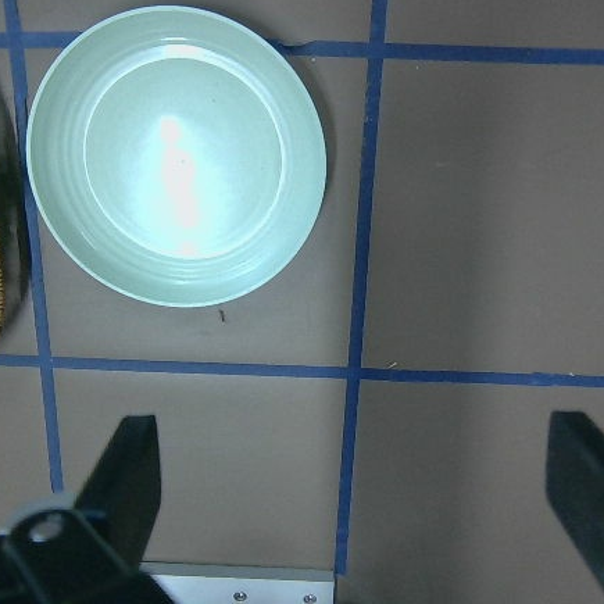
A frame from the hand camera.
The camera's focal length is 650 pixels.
**displacement to the pale mint plate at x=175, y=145, fingertip origin, gripper axes
Reply in plain English.**
For the tool tip to get to the pale mint plate, move it 4.2 inches left, 2.5 inches up and 11.8 inches forward.

